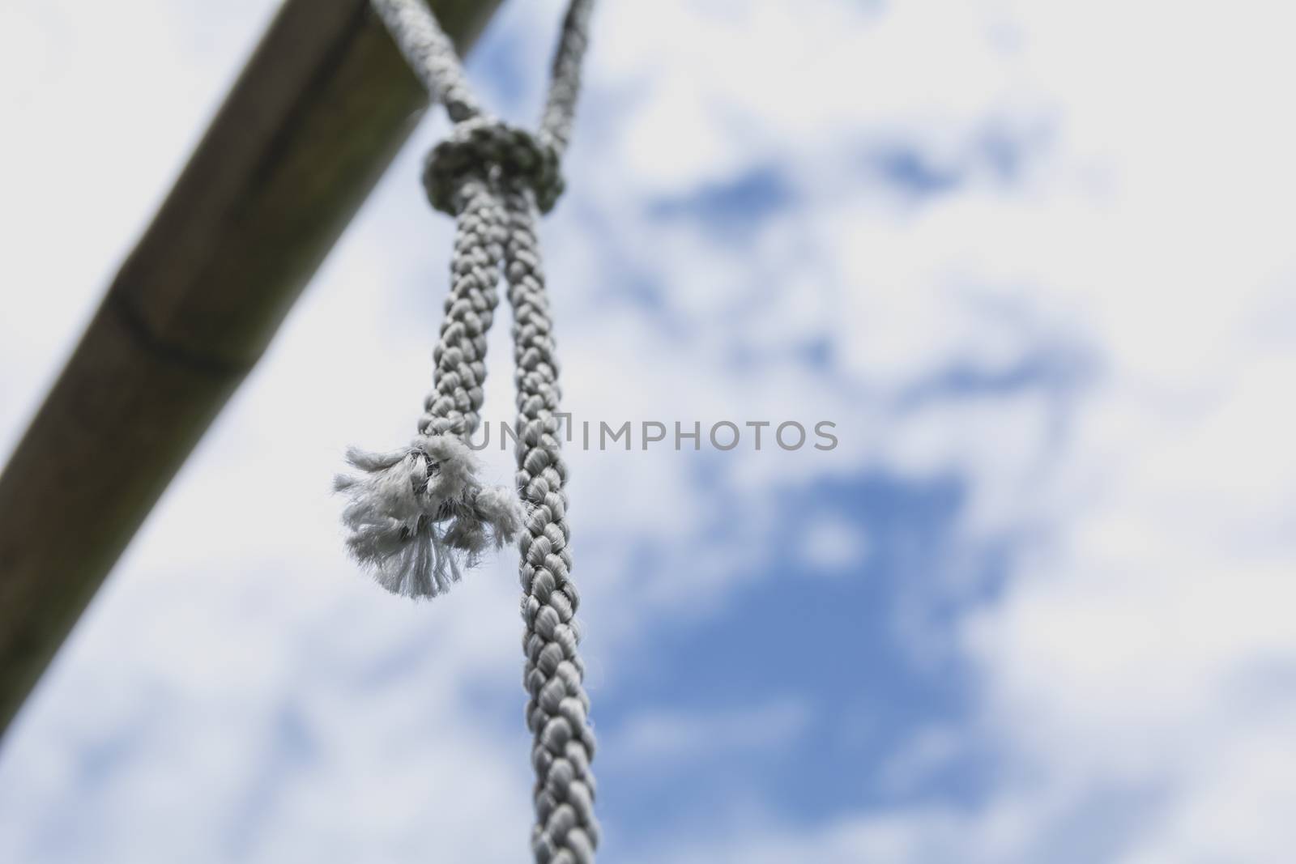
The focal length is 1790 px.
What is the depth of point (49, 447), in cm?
51.1
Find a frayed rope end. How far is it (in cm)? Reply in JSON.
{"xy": [424, 514], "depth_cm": 36.9}
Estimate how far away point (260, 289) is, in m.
0.50
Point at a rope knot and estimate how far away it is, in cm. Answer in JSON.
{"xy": [492, 162], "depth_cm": 45.6}
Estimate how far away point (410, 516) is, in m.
0.36
